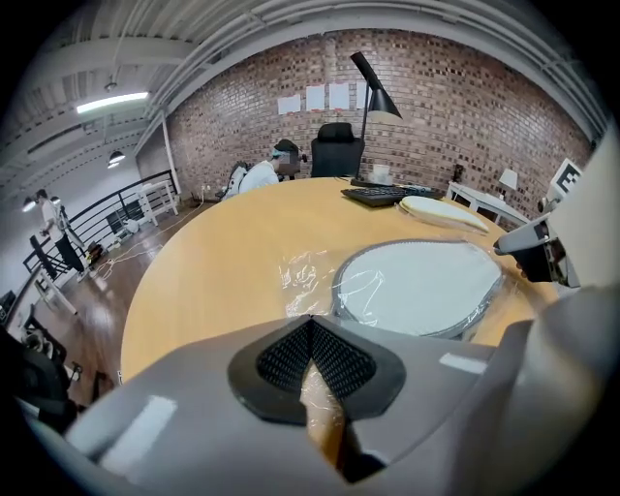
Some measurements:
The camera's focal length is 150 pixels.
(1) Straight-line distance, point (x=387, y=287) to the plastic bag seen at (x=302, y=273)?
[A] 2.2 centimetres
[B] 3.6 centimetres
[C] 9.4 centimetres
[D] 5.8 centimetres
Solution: [C] 9.4 centimetres
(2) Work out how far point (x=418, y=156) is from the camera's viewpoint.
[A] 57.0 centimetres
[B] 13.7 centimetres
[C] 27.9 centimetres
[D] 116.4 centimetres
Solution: [D] 116.4 centimetres
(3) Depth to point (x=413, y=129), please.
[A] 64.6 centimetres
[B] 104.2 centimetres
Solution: [B] 104.2 centimetres
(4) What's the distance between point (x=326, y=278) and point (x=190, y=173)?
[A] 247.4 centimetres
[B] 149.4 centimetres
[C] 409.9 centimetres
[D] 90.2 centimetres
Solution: [C] 409.9 centimetres
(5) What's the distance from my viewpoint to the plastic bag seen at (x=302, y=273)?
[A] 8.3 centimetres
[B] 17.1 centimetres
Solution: [B] 17.1 centimetres
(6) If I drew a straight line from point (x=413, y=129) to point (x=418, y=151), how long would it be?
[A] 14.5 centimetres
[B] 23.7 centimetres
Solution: [B] 23.7 centimetres
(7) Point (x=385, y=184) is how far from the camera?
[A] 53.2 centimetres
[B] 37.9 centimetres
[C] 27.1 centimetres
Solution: [A] 53.2 centimetres
